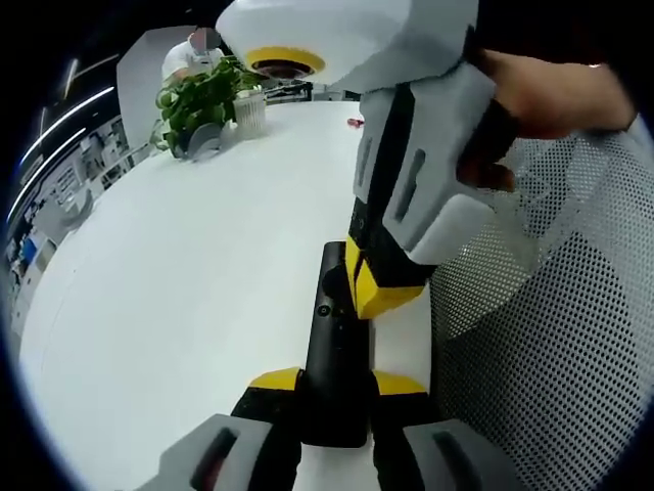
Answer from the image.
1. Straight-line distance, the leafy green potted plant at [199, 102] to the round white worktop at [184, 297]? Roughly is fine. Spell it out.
fifty-five centimetres
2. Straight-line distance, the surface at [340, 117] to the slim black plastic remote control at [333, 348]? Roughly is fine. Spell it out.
seventy-nine centimetres
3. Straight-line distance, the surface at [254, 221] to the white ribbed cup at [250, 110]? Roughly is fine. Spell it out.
forty-one centimetres
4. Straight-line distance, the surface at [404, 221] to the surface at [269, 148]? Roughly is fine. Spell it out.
forty-four centimetres
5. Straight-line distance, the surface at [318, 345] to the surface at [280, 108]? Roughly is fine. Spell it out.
one hundred twenty-two centimetres
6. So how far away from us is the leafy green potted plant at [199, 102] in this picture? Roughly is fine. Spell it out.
thirty-seven centimetres
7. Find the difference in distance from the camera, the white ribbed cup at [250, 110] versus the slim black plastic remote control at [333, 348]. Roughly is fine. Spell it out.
thirty-two centimetres
